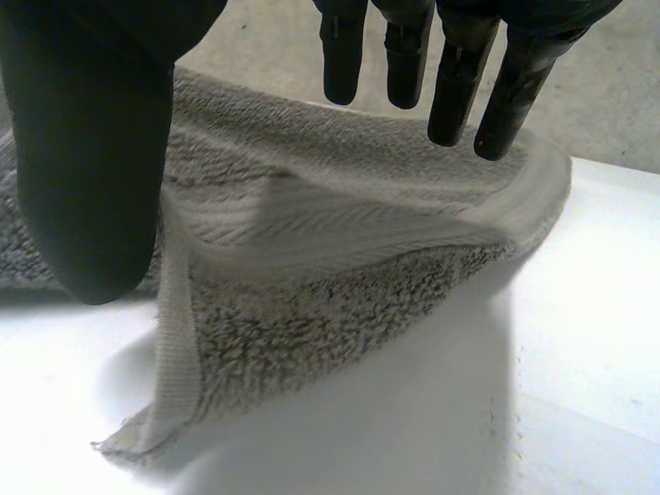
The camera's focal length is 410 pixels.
the spot at pixel (576, 124) depth value (cm) = 55.7
the spot at pixel (640, 39) distance from viewpoint (cm) = 49.9
lens-to-spot at pixel (634, 36) distance (cm) = 50.0
the spot at pixel (284, 54) z-depth (cm) = 68.1
